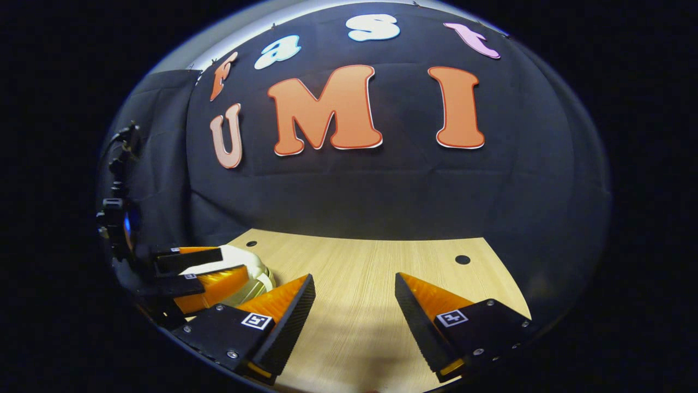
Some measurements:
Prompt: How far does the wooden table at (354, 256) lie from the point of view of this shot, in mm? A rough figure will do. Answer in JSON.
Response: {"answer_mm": 538}

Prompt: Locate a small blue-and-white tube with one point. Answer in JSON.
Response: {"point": null}

